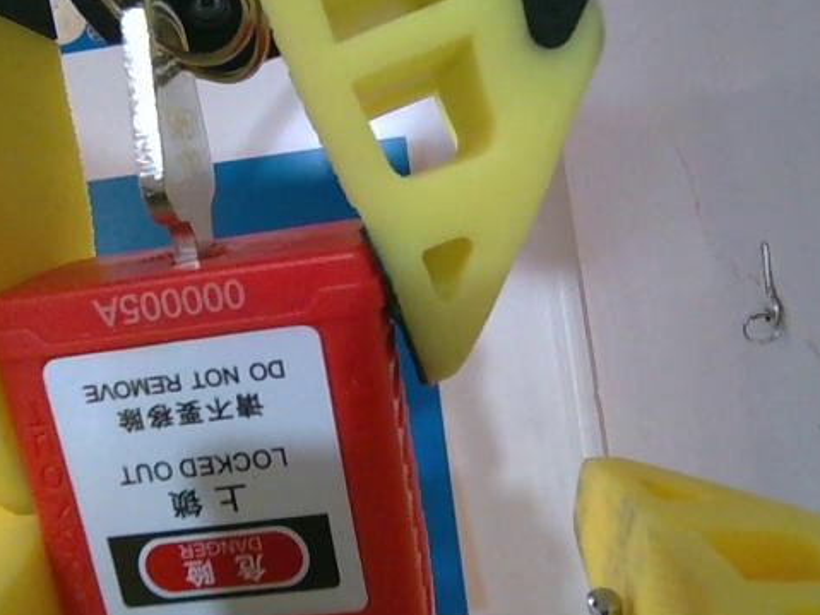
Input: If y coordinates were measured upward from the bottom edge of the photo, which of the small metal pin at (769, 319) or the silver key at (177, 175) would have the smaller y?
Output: The small metal pin
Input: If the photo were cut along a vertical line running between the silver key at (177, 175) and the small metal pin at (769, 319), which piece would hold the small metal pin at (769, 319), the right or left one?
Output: Right
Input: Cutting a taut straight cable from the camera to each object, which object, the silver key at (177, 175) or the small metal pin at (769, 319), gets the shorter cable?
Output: The silver key
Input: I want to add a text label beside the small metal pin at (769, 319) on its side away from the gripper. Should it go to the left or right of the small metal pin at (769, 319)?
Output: Right
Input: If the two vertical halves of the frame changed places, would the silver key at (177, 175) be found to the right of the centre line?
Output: Yes
